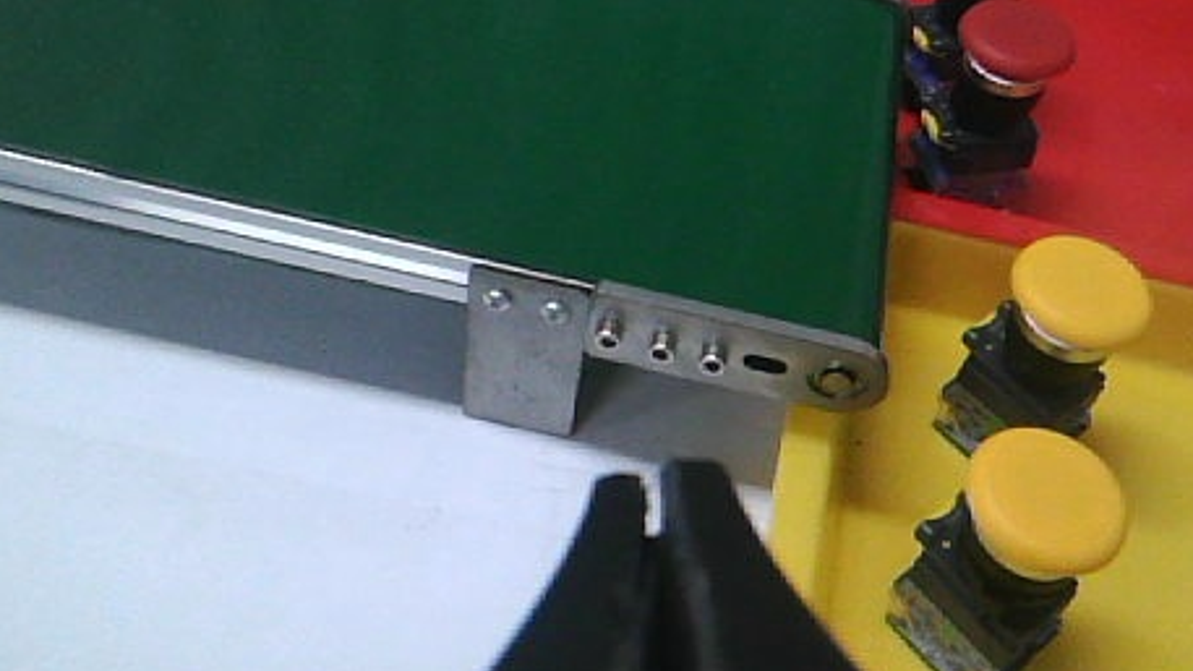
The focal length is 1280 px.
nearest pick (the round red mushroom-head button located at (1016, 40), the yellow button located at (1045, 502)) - The yellow button.
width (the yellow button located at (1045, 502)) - 3.5 centimeters.
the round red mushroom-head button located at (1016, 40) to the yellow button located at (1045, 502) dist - 17.2 centimeters.
